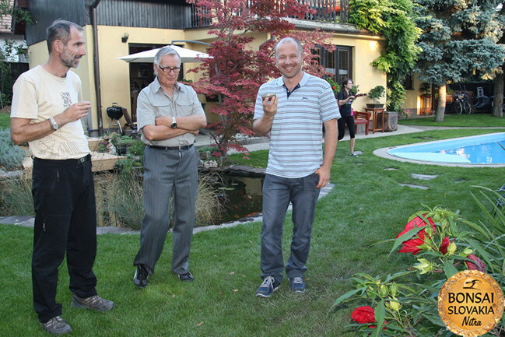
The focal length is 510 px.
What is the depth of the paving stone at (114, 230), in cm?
529.3
